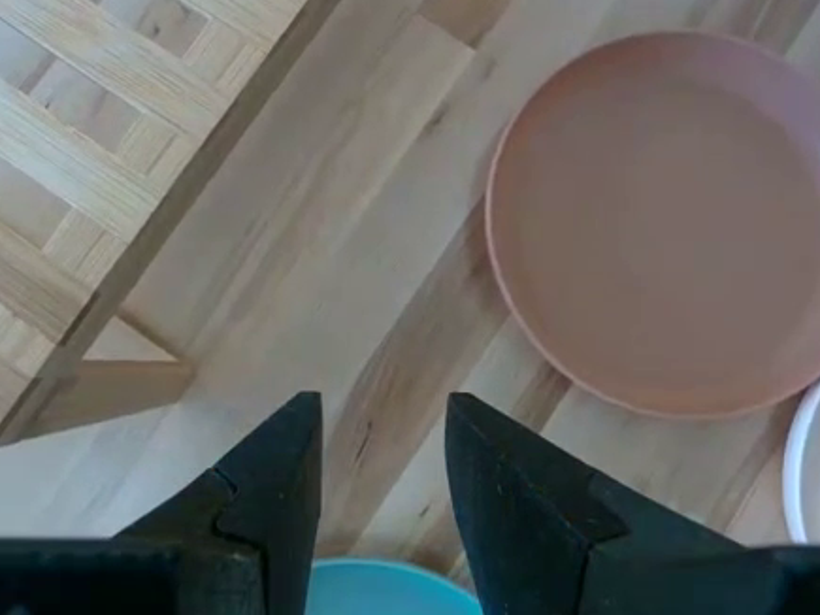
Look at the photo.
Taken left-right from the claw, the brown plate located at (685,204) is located 166 mm right.
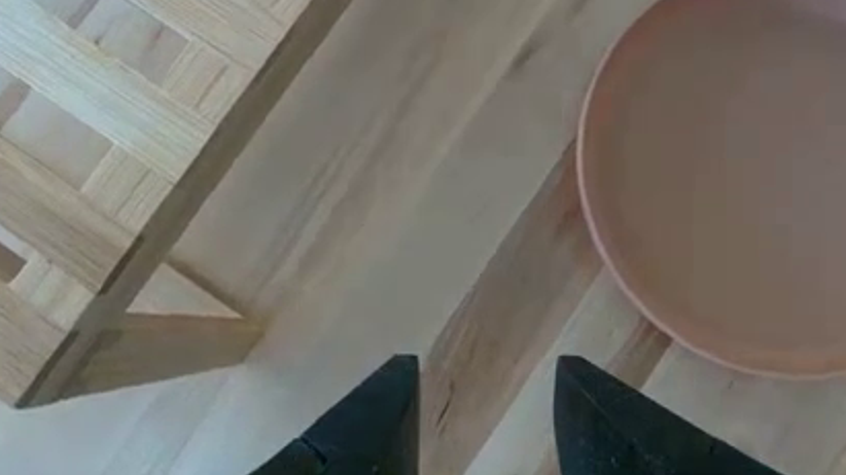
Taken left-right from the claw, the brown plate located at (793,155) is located 157 mm right.
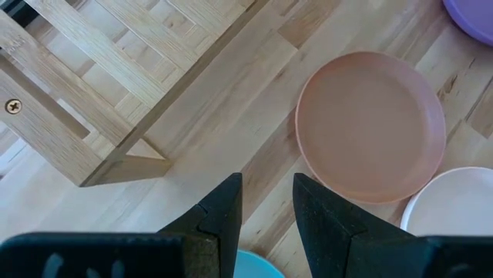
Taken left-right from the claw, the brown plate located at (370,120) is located 148 mm right.
